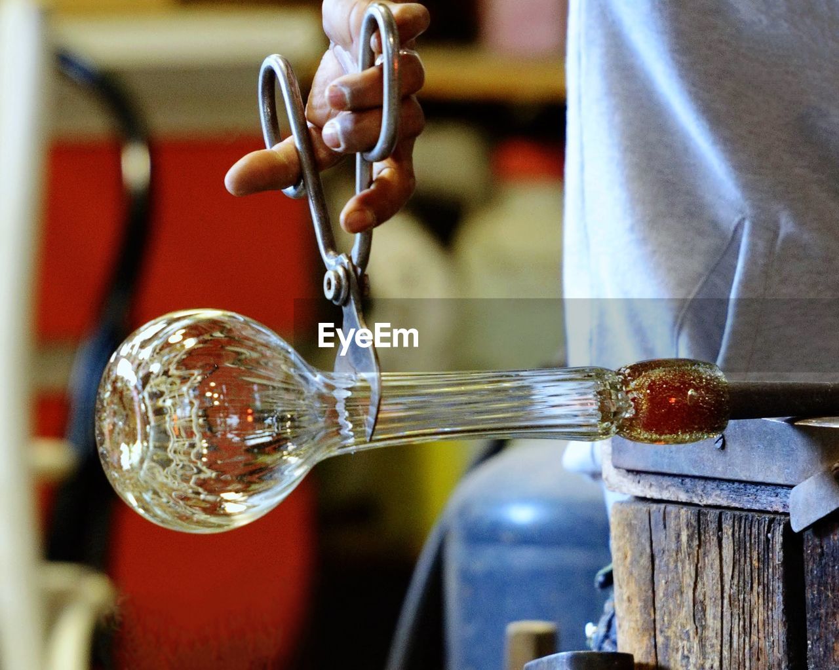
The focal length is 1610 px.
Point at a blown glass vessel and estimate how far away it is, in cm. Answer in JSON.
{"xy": [293, 415], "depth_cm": 73.8}
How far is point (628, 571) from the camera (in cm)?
85.2
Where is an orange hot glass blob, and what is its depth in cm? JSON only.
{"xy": [674, 401], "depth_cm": 74.1}
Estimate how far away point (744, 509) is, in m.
0.799
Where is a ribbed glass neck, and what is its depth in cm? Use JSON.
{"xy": [479, 406], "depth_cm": 73.3}
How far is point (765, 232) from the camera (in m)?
0.897
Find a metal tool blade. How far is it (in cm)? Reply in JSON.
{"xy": [360, 353], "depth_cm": 72.7}
